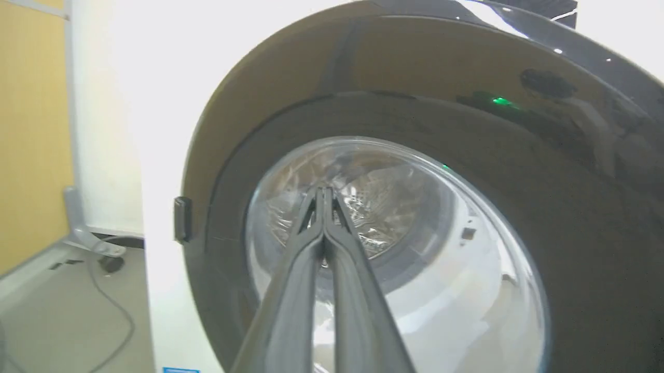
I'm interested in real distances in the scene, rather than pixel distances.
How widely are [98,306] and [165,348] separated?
1.517 feet

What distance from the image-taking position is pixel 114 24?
0.72 metres

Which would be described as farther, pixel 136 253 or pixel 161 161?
pixel 136 253

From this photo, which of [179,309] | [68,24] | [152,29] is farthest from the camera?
[68,24]

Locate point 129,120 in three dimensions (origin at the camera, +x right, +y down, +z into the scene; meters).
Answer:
(-0.662, -0.195, 0.822)

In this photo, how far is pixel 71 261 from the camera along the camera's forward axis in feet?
2.74

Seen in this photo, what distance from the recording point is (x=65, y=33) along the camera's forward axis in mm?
690

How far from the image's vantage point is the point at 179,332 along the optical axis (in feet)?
1.39

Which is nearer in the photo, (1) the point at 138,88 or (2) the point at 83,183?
(1) the point at 138,88

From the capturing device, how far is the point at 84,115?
79.2 centimetres

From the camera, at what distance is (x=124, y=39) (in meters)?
0.74

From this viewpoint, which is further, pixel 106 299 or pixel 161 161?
pixel 106 299

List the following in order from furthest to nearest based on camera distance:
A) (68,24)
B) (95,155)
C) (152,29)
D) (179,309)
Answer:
(95,155) → (68,24) → (179,309) → (152,29)

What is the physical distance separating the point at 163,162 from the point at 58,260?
909 millimetres

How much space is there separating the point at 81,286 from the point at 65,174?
1.193 ft

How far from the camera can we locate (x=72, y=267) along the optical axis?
2.672 ft

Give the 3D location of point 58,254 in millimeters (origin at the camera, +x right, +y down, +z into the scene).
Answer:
(-923, 256, 816)

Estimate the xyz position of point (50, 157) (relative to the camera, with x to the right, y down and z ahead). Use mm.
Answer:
(-847, -66, 728)

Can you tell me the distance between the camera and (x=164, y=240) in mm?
362

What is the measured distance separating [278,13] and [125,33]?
76.0 centimetres

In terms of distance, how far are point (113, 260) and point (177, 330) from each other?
641 mm

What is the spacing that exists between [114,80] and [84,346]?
75.2cm

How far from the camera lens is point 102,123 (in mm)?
808
